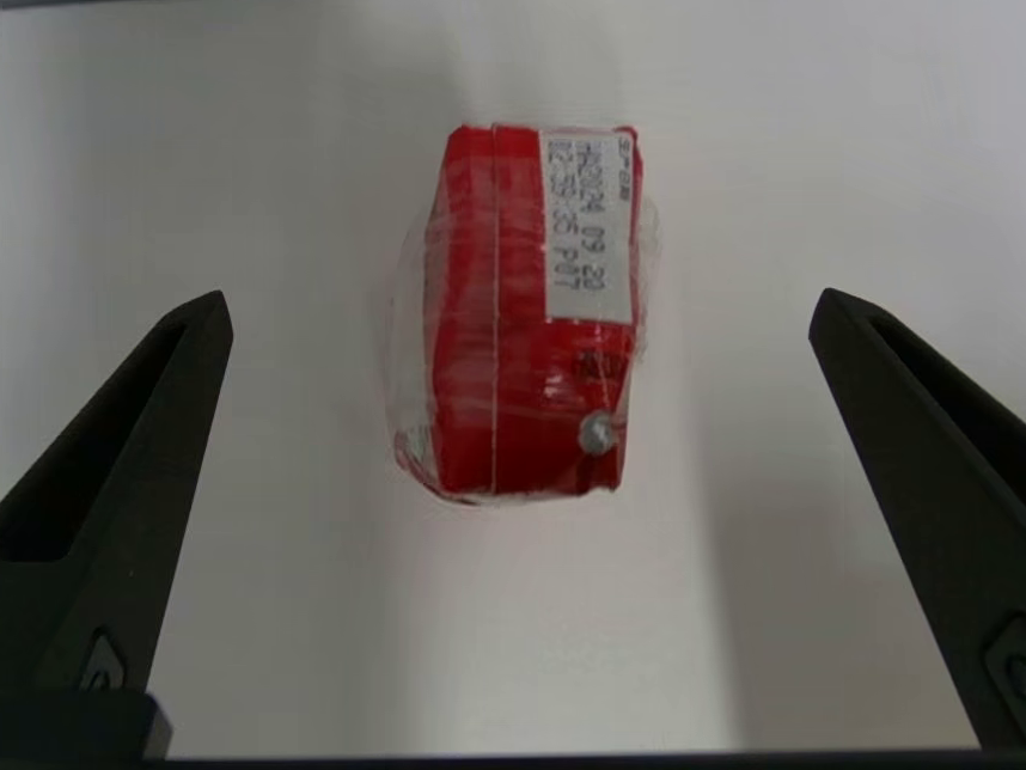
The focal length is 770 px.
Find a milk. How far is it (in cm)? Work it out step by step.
Position in the image: (521, 310)
Edges: (487, 502), (548, 128)
Size in pixels = √((548 - 487)² + (502 - 128)²) = 379 px
Actual size ≈ 4.8 cm
Depth = focal length · actual size / size in pixels = 770 · 4.8 / 379 = 9.8 cm
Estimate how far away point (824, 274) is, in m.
0.198
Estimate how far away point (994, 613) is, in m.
0.080
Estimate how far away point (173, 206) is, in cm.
18.6
